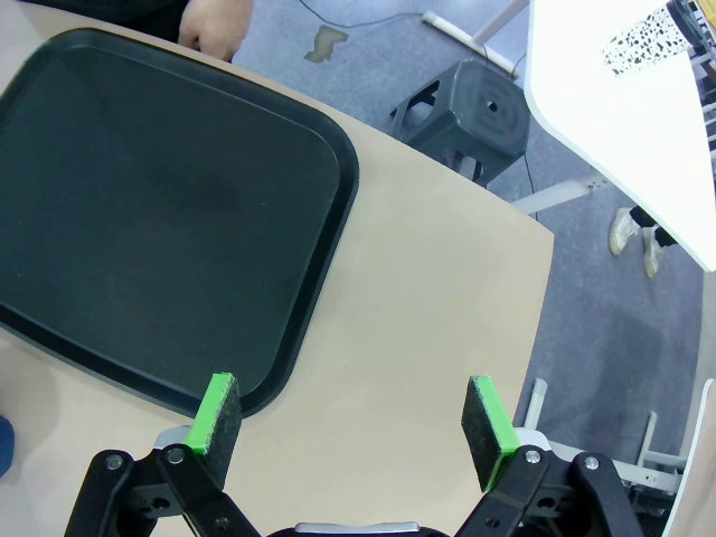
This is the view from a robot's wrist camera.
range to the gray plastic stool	98 cm
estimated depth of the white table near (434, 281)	37 cm
